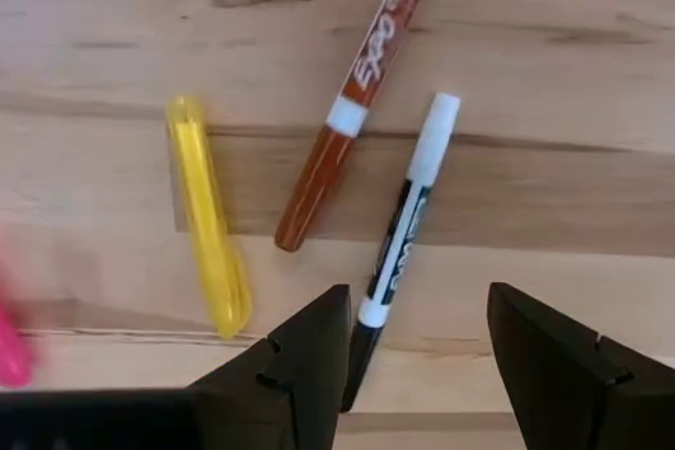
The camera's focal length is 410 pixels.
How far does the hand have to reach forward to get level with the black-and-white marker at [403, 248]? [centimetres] 4.6 cm.
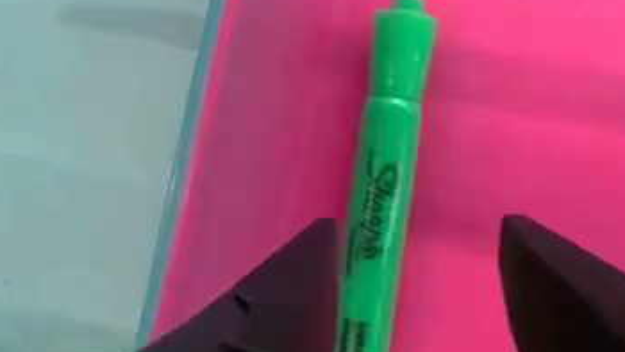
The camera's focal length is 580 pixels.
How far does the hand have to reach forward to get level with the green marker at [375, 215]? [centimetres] 4.2 cm.
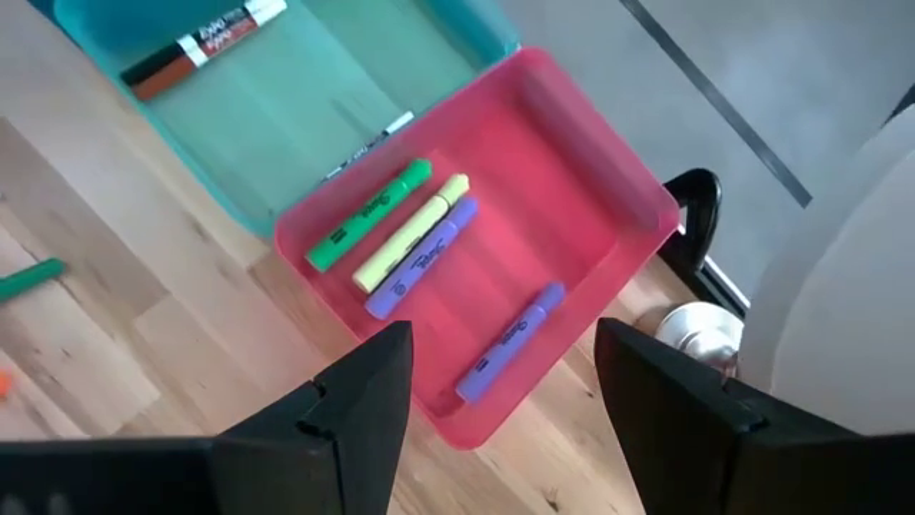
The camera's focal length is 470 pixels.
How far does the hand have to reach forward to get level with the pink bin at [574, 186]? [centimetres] 31.8 cm.
